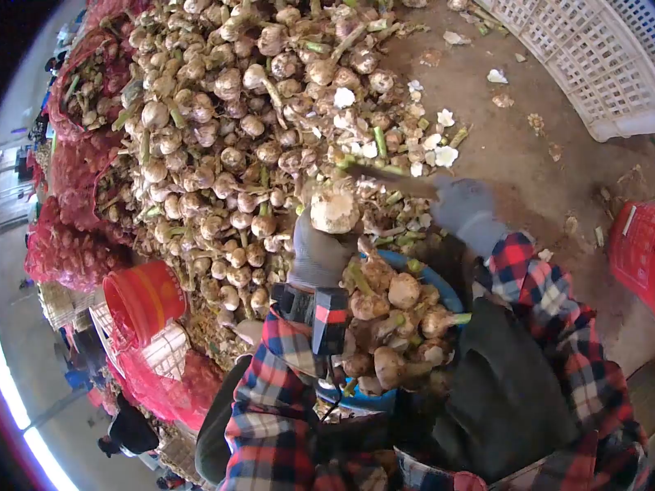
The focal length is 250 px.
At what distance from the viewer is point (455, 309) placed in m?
0.361

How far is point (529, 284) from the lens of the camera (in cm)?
21.7

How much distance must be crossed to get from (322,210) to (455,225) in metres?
0.170

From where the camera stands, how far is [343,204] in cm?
26.7

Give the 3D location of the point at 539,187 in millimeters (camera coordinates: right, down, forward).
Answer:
(414, -118, 356)

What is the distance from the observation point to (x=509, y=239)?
0.240m

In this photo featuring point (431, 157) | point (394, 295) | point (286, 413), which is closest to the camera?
point (286, 413)

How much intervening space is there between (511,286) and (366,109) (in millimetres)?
393

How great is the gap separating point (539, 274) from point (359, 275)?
9.37 inches

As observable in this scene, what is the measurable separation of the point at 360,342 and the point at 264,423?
212mm

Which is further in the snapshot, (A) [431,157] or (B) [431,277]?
(A) [431,157]

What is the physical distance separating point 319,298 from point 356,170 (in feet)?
0.541

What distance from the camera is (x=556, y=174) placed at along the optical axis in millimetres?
335

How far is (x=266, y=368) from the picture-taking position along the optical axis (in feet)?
0.842

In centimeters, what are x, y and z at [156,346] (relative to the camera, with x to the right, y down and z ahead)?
(-65.4, 36.8, 72.2)

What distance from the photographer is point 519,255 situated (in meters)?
0.225

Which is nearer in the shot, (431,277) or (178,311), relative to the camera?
(431,277)

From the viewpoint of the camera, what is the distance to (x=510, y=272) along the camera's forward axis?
0.228 metres

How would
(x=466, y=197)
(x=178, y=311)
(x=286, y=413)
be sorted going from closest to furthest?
1. (x=286, y=413)
2. (x=466, y=197)
3. (x=178, y=311)

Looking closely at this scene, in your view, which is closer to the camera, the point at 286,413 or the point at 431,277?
the point at 286,413

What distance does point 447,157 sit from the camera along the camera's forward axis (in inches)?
16.24

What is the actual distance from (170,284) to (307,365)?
686 millimetres

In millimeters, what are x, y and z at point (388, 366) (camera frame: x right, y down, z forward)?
(81, 166, 310)
